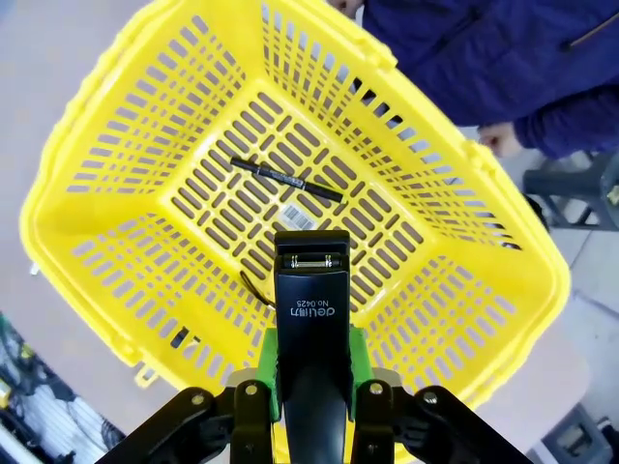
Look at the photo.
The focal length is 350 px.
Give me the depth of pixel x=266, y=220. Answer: 15.0 inches, roughly.
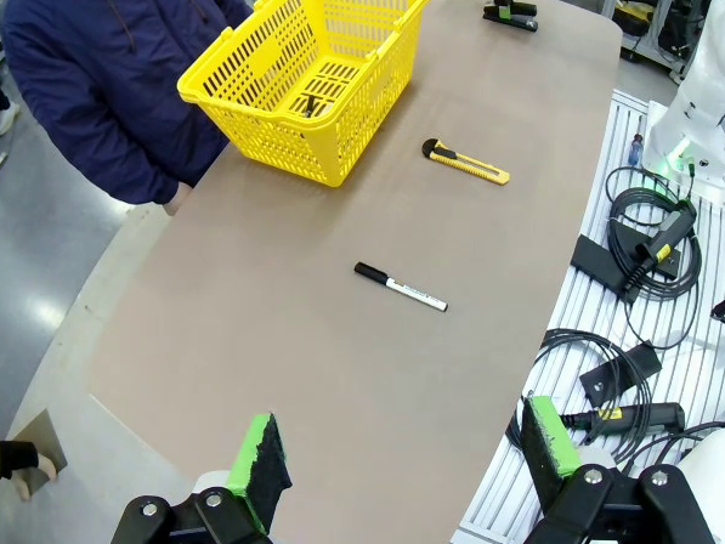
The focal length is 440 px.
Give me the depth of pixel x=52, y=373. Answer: 60.9 inches, roughly.
